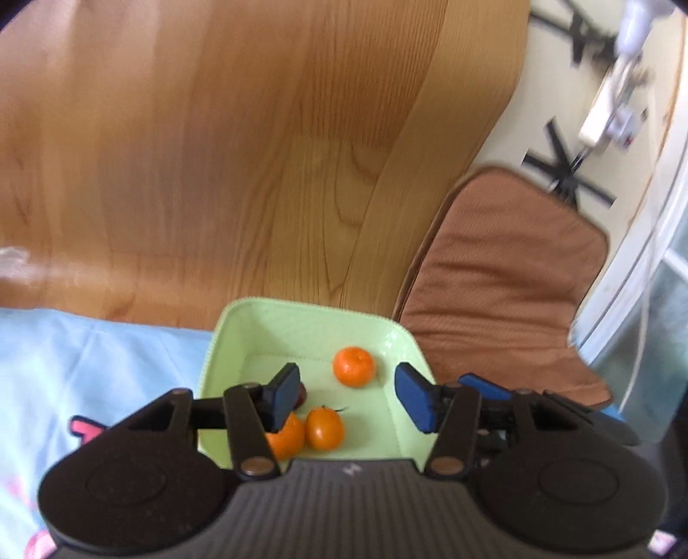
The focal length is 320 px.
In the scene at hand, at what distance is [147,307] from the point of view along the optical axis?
0.963 feet

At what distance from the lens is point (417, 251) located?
35.2 cm

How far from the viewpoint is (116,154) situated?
0.693 feet

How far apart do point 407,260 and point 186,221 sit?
245 mm

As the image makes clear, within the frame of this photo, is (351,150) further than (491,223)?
No

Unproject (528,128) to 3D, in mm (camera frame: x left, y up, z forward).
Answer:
(-203, 192, 291)

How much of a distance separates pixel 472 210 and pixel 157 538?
14.16 inches

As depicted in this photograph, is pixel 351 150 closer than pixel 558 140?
Yes

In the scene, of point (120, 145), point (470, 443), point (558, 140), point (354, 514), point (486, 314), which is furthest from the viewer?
point (486, 314)

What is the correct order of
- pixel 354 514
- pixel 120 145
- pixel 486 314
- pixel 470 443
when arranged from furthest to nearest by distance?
pixel 486 314 > pixel 120 145 > pixel 470 443 > pixel 354 514

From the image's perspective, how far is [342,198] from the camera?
302mm

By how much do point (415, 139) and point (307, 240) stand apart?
14.7 cm

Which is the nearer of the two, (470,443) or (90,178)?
(470,443)

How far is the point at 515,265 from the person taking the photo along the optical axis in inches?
14.94

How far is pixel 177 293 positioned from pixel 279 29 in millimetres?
274

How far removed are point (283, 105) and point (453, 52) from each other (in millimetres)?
152

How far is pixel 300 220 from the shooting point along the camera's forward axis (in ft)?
1.014

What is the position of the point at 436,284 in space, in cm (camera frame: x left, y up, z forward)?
(-10.0, 1.4, 37.1)

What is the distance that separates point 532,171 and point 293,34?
0.304 metres

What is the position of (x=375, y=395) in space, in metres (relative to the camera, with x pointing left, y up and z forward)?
(-0.022, -0.094, 0.293)

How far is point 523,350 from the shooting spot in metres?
0.421

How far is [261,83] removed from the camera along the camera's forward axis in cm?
20.6

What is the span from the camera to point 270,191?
0.916ft
